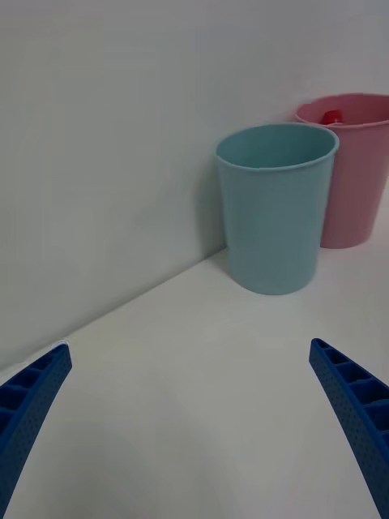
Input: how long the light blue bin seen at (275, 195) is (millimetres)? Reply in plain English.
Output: That's around 261 millimeters.
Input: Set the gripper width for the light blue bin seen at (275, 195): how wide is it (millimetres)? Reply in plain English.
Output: Around 142 millimeters, I'd say.
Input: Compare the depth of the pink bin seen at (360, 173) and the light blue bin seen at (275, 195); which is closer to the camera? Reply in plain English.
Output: Closer: the light blue bin
